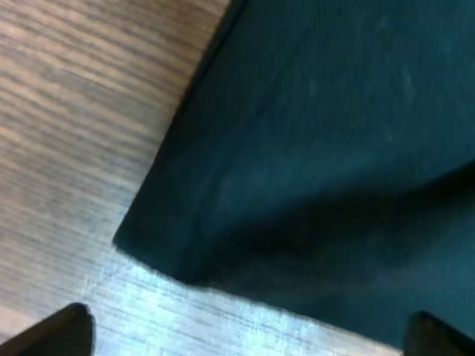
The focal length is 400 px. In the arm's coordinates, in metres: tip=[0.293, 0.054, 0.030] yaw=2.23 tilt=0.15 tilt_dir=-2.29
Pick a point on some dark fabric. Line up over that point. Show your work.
Dark fabric: pixel (393, 174)
Going straight down, the gripper lands at: (252, 255)
Offset right in the image ≈ 0.043 m
Offset up in the image ≈ 0.029 m
Image right, in the arm's axes = (cos(yaw), sin(yaw)) = (cos(2.23), sin(2.23)) = (-0.612, 0.790)
Image up, in the arm's axes = (-sin(yaw), cos(yaw)) = (-0.790, -0.612)
Move = offset right × image right + offset up × image up = 0.043 × (-0.612, 0.790) + 0.029 × (-0.790, -0.612) = (-0.049, 0.016) m
Target = tip + move = (0.293, 0.054) + (-0.049, 0.016) = (0.244, 0.070) m
Distance to move = √((-0.049)² + 0.016²) = 0.052 m
Lined up to begin with (within 0.02 m)? 0.052 ≥ 0.02, so no
